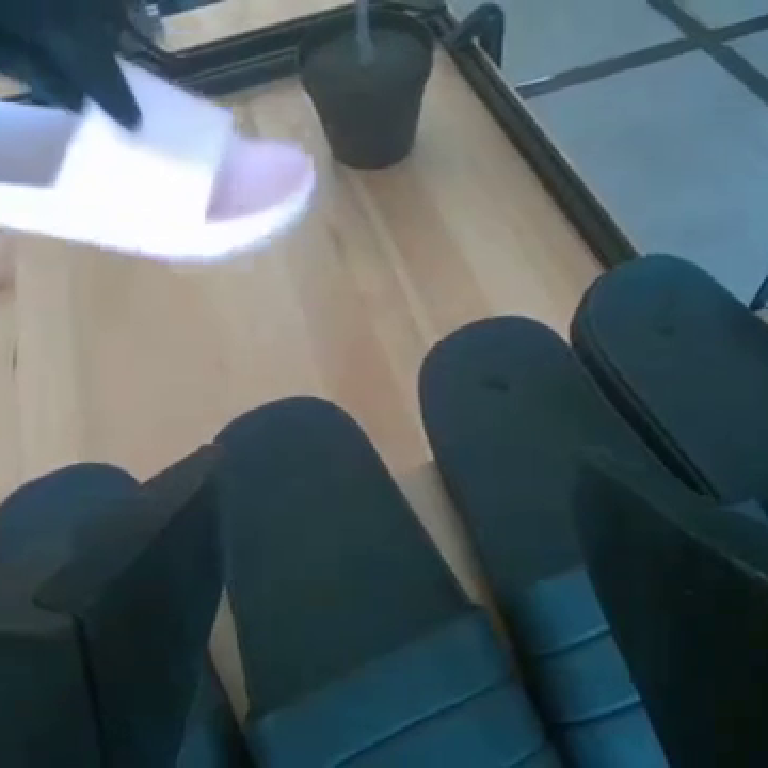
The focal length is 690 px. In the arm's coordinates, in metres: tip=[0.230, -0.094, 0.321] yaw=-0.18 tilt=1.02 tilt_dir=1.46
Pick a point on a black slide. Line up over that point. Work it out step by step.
Black slide: pixel (378, 675)
Spot straight below the gripper: (418, 694)
Offset right in the picture ≈ -0.012 m
Offset up in the picture ≈ 0.005 m
Picture right, in the arm's axes = (cos(yaw), sin(yaw)) = (cos(-0.18), sin(-0.18)) = (0.984, -0.179)
Picture up, in the arm's axes = (-sin(yaw), cos(yaw)) = (0.179, 0.984)
Move = offset right × picture right + offset up × picture up = -0.012 × (0.984, -0.179) + 0.005 × (0.179, 0.984) = (-0.011, 0.007) m
Target = tip + move = (0.230, -0.094) + (-0.011, 0.007) = (0.219, -0.087) m
Length of the move = √((-0.011)² + 0.007²) = 0.013 m
Lined up before the move (within 0.02 m)? 0.013 < 0.02, so yes
